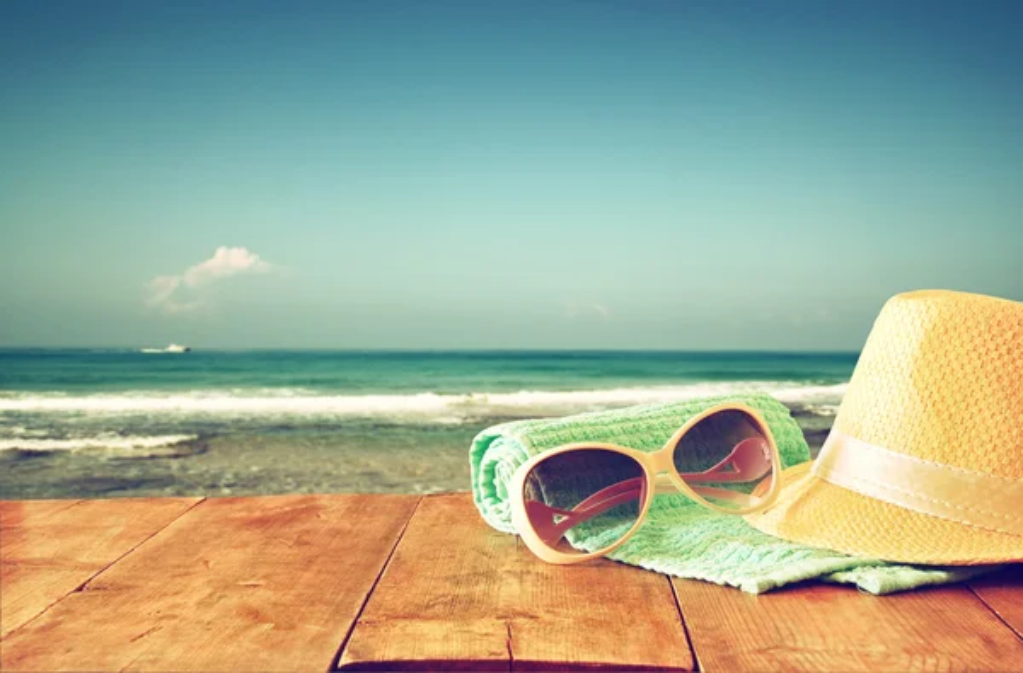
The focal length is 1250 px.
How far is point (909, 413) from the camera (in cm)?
61.4
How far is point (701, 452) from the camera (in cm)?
67.8
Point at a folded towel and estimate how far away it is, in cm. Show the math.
Position in the image: (681, 517)
Edge pixels: (481, 435), (988, 568)
Apparent span = √((988 - 481)² + (568 - 435)²) = 524 px
True span ≈ 26.6 cm
Depth = focal length × true span / apparent span = 1250 × 26.6 / 524 = 63.5 cm
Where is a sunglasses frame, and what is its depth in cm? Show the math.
Position in the image: (653, 484)
Edge pixels: (514, 522), (776, 443)
Apparent span = √((776 - 514)² + (522 - 443)²) = 274 px
True span ≈ 14.2 cm
Depth = focal length × true span / apparent span = 1250 × 14.2 / 274 = 64.8 cm
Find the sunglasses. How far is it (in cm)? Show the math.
Position in the image: (629, 479)
Edge pixels: (514, 520), (776, 445)
Apparent span = √((776 - 514)² + (520 - 445)²) = 273 px
True span ≈ 14.1 cm
Depth = focal length × true span / apparent span = 1250 × 14.1 / 273 = 64.6 cm
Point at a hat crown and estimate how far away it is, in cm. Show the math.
Position in the image: (942, 382)
Edge pixels: (870, 333), (1022, 435)
Apparent span = √((1022 - 870)² + (435 - 333)²) = 183 px
True span ≈ 9.0 cm
Depth = focal length × true span / apparent span = 1250 × 9.0 / 183 = 61.5 cm
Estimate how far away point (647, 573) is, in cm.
59.3
